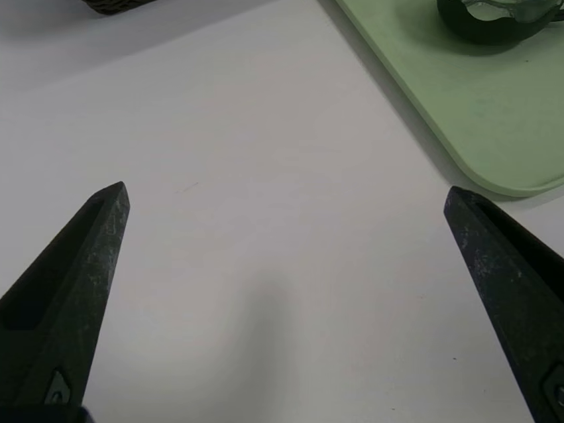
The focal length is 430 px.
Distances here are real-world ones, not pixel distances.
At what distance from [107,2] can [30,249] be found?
0.649 ft

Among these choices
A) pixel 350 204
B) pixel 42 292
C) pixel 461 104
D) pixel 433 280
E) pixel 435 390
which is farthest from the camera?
pixel 461 104

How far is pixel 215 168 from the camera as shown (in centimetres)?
26.5

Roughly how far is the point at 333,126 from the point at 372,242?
8.1cm

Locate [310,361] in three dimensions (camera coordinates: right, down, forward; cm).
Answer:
(1.4, 7.4, 21.3)

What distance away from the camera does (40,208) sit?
0.849ft

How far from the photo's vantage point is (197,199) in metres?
0.256

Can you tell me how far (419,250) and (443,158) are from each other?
61mm

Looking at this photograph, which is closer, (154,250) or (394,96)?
(154,250)

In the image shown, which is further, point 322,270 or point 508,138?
point 508,138

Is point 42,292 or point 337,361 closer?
point 42,292

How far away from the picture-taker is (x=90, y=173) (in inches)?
10.56

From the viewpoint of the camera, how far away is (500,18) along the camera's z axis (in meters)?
0.261

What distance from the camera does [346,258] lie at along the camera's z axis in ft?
0.771

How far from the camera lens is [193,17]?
32.6 cm

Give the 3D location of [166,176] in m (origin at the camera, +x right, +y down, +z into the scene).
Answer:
(-0.072, -0.022, 0.264)

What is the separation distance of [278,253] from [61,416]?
0.605 ft

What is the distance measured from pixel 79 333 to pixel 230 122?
214 mm

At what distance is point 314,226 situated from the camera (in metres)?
0.244

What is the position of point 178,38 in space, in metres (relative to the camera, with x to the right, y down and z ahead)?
(-0.078, -0.130, 0.317)

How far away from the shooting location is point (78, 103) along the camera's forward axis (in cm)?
29.5

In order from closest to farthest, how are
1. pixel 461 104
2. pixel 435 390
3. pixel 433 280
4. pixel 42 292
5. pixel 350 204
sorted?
pixel 42 292, pixel 435 390, pixel 433 280, pixel 350 204, pixel 461 104

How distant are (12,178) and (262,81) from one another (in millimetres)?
179
